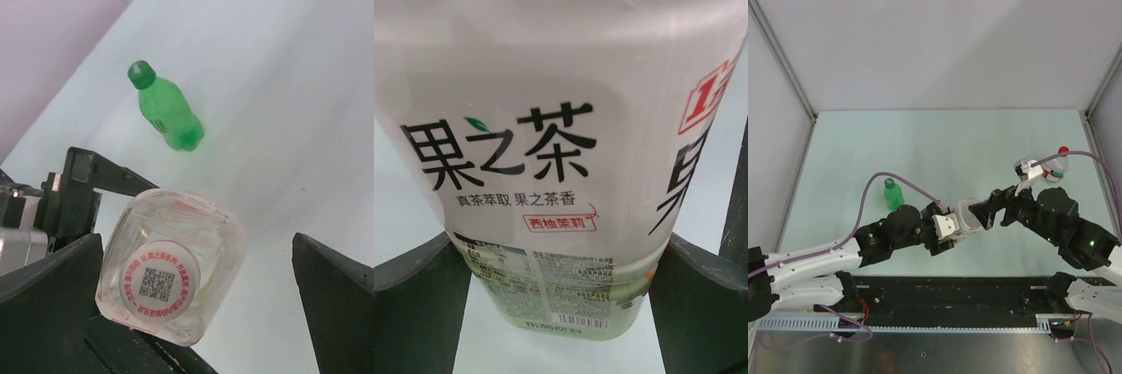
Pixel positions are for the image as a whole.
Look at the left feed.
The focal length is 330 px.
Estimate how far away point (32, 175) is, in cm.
65.1
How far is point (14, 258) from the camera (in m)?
0.163
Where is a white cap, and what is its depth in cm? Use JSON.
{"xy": [160, 282], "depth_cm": 13.3}
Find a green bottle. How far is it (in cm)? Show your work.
Location: (168, 113)
Endpoints: (147, 120), (181, 90)
Size in pixels = √((181 - 147)² + (120 - 90)²) = 45 px
Physical size ≈ 6.1 cm
Distance = focal length · physical size / size in pixels = 330 · 6.1 / 45 = 44.7 cm
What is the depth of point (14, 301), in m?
0.080
